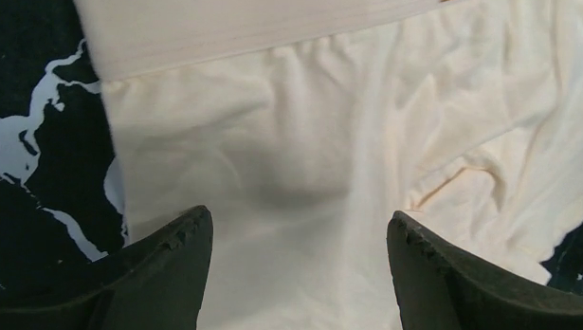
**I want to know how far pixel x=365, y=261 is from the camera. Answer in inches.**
7.5 inches.

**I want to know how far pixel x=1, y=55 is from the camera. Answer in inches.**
4.2 inches.

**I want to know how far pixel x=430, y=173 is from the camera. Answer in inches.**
7.4 inches.

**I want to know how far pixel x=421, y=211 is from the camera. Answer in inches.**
7.7 inches.

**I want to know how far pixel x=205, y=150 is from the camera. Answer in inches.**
5.6 inches.

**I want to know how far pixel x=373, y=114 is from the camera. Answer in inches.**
6.1 inches.

